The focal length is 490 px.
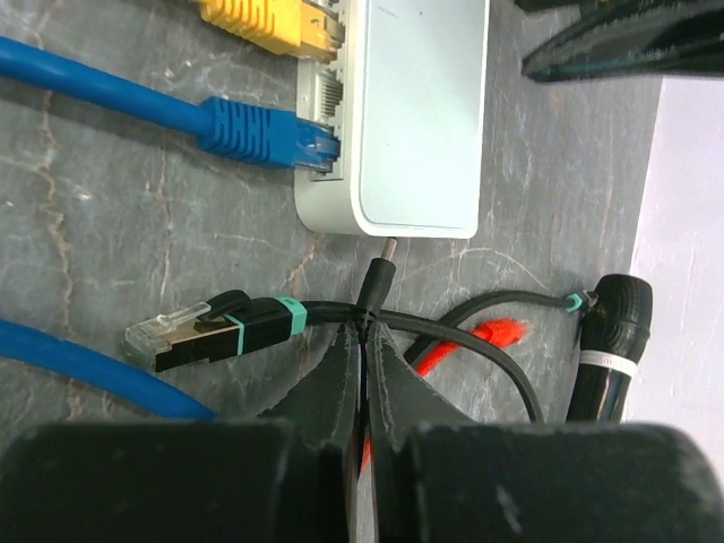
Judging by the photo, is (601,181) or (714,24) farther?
(601,181)

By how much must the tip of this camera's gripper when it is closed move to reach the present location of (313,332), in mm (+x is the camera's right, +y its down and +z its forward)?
(-15, 1, -1)

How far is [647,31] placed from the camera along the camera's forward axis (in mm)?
145

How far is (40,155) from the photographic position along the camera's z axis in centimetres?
9.0

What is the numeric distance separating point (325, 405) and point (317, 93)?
0.280 feet

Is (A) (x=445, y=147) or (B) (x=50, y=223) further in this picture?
(A) (x=445, y=147)

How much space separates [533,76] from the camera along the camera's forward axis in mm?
169

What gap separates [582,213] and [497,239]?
0.459 ft

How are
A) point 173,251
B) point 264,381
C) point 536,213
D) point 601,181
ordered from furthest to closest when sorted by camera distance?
point 601,181, point 536,213, point 264,381, point 173,251

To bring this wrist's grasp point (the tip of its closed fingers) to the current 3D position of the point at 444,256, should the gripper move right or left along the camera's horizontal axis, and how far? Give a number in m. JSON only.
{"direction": "right", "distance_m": 0.034}

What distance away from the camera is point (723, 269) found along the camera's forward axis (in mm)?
442

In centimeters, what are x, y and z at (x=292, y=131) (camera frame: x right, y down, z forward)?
(-1.7, -3.4, 11.8)

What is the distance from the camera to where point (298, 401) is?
0.09m

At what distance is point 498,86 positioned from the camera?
0.751 ft

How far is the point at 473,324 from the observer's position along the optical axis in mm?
228

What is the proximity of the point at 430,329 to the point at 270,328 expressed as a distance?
7.8cm

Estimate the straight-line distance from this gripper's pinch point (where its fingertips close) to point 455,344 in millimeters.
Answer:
67

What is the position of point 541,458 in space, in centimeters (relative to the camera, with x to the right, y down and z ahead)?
(1.2, 1.3, 3.2)

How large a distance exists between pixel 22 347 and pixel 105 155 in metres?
0.04

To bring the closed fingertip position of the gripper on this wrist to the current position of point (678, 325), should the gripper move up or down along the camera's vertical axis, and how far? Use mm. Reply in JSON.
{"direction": "down", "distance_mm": 32}

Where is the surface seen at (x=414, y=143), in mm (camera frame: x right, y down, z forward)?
(15, -38, 143)

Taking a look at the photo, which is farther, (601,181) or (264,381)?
(601,181)

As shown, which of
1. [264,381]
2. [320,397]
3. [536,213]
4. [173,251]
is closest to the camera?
[320,397]

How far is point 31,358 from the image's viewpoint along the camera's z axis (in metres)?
0.08

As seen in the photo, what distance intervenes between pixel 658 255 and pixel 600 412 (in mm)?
232

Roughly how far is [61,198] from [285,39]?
0.06 m

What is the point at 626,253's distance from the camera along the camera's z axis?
0.46 m
